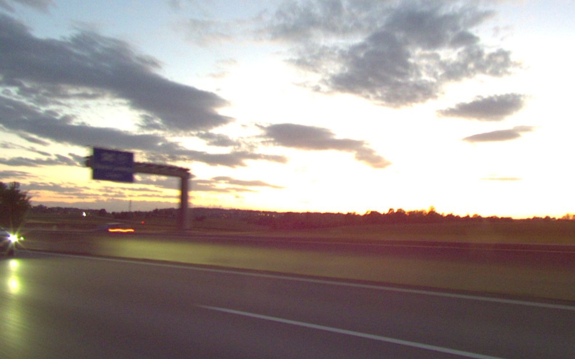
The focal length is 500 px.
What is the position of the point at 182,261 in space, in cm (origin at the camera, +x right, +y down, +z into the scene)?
(-331, 253, 1569)

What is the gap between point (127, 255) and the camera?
18005 mm

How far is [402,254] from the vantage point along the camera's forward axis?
34.9 ft

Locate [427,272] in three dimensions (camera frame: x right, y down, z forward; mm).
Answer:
(2890, 1884, 10156)

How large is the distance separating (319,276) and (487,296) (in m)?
4.20

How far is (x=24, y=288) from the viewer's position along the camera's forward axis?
10.8m

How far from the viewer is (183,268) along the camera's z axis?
14536mm

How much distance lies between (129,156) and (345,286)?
40.3 meters

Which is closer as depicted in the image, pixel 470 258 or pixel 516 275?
pixel 516 275

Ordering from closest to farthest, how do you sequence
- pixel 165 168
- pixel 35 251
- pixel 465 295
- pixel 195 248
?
pixel 465 295, pixel 195 248, pixel 35 251, pixel 165 168

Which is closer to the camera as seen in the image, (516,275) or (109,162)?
(516,275)

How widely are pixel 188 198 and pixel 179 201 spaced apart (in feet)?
3.22

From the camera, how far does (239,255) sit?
14.1m

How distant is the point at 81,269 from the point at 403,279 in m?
9.79

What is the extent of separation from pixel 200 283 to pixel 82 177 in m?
36.9

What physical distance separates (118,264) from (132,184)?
106 feet

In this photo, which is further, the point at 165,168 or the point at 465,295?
the point at 165,168

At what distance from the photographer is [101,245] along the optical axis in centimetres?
1960

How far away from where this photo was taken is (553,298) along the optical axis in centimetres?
835

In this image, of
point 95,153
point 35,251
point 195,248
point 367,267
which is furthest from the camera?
point 95,153

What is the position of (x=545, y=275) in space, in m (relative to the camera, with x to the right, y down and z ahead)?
(4.57, 1.66, 8.64)

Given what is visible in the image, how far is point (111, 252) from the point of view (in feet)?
61.8

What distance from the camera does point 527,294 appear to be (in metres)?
8.64
